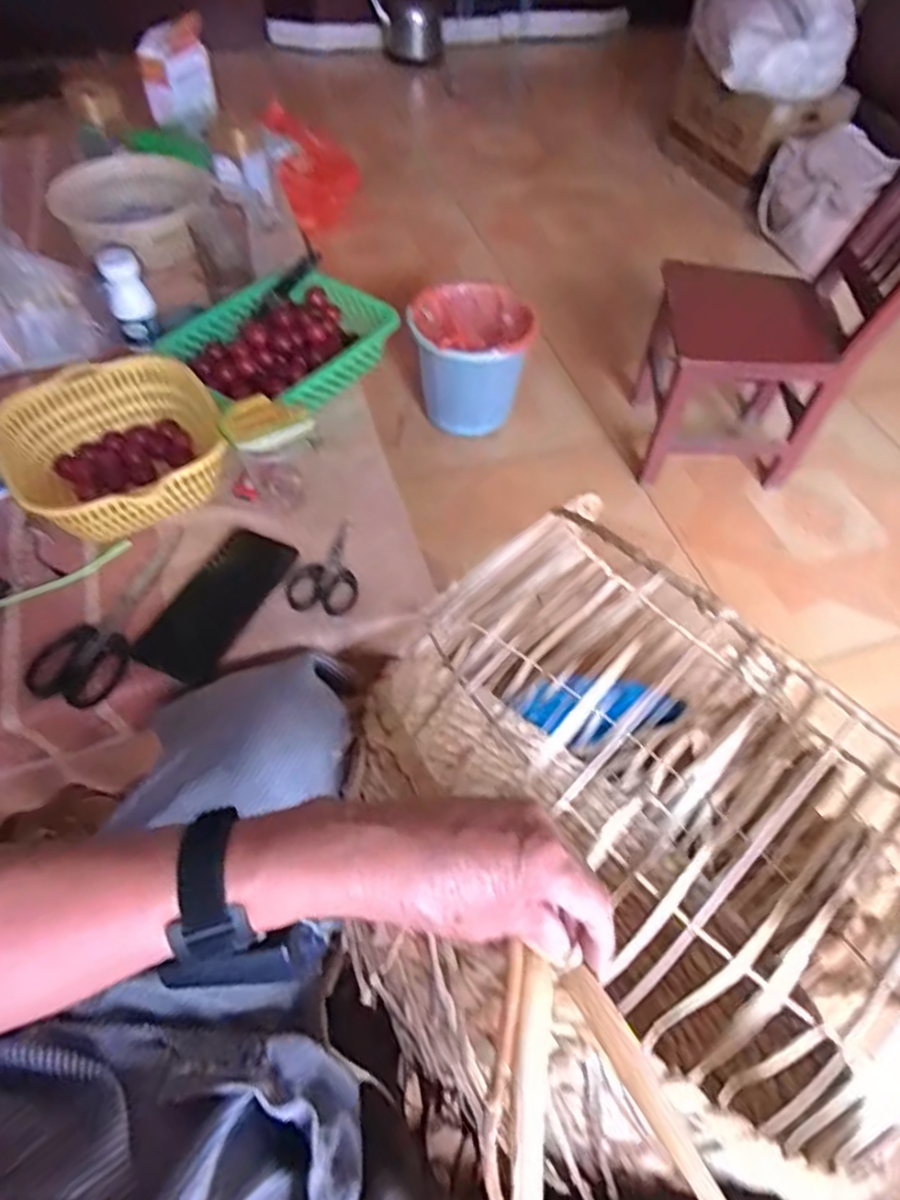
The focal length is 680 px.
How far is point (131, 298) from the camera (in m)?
0.798
